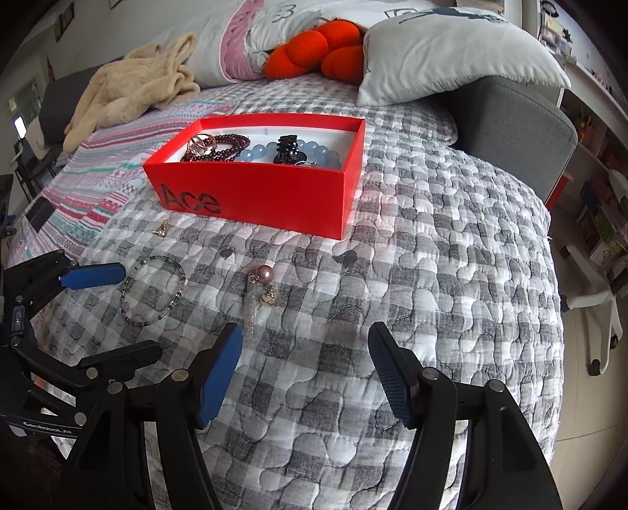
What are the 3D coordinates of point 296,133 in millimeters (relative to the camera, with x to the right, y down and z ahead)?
(-10, -119, 195)

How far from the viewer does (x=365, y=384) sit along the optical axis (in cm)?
11.3

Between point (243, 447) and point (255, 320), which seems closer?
point (243, 447)

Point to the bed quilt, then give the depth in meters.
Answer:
[451, 275], 0.148 meters

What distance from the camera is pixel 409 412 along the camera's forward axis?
6.1 cm

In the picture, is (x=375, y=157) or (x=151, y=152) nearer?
(x=375, y=157)

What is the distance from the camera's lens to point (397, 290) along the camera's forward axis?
0.145m

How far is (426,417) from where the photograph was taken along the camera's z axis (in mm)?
54

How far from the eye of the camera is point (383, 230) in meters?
0.176

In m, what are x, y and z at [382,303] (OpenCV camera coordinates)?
(0.045, 0.023, 0.140)

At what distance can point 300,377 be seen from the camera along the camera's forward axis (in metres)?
0.118

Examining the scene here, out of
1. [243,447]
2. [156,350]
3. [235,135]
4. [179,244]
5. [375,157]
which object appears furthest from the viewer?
[375,157]

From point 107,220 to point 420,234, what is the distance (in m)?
0.445

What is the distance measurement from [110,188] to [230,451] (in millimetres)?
529

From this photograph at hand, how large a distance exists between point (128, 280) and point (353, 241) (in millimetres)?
185

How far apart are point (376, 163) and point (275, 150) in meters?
0.109

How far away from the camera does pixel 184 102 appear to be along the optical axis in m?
0.591

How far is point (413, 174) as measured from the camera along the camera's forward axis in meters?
0.217
